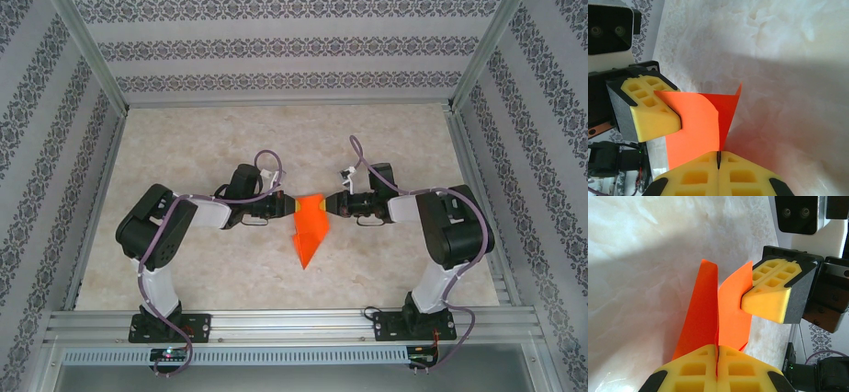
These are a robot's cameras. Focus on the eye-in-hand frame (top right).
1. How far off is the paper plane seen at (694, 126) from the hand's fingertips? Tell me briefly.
Something like 1.7 inches.
